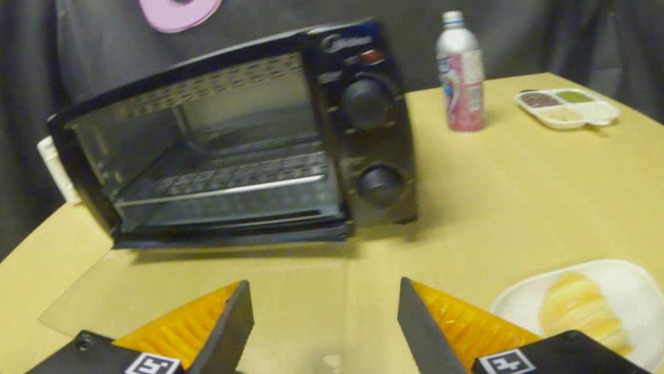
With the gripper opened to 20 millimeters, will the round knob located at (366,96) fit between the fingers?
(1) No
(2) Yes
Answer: 1
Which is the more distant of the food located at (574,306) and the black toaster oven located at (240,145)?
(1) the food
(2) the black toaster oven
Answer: 2
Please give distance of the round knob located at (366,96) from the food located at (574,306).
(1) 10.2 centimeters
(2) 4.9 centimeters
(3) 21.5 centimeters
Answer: 3
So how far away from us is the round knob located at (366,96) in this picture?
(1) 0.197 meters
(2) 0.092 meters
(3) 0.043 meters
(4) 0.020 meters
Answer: 1
